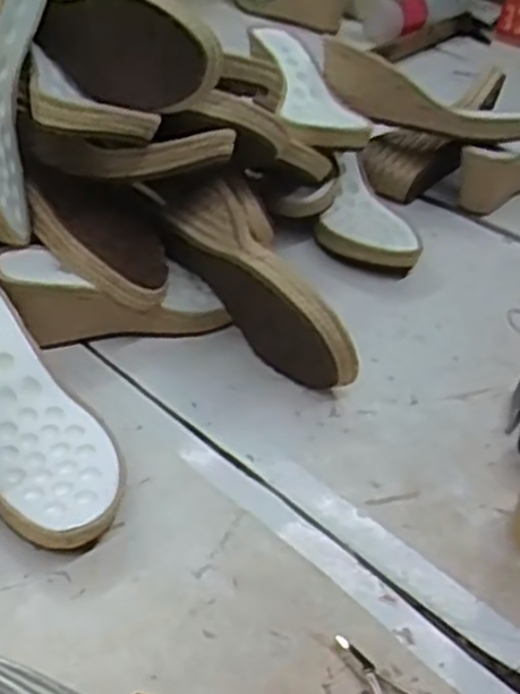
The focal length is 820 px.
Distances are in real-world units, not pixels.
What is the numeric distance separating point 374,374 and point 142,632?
29.4 cm

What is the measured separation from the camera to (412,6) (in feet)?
4.15

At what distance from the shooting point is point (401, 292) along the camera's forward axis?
0.74 metres

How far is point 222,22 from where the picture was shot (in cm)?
143.8

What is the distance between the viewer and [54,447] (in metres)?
0.51

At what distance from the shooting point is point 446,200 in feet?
2.90

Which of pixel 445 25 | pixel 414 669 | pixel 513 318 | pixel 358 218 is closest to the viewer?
pixel 414 669

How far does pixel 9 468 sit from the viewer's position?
487 millimetres

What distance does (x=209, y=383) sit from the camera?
0.62 m

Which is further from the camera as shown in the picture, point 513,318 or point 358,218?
point 358,218

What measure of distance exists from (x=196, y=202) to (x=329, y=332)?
0.18 meters

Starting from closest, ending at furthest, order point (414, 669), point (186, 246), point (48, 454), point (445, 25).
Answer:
point (414, 669) → point (48, 454) → point (186, 246) → point (445, 25)

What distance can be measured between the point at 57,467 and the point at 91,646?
0.395ft

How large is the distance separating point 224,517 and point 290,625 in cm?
8.9

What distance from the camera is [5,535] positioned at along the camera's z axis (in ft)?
1.53

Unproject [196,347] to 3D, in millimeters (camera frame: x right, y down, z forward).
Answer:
(-50, 1, 650)

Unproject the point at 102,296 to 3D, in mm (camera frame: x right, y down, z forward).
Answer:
(-116, -36, 602)

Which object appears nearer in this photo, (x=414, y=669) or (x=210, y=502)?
(x=414, y=669)

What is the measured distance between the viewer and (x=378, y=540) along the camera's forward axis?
1.656 ft

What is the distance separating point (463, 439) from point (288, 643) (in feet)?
0.77

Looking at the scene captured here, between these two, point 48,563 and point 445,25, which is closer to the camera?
point 48,563

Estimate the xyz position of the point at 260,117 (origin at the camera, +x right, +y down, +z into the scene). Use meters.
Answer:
(-0.001, -0.175, 0.657)

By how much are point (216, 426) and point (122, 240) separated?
0.516 ft
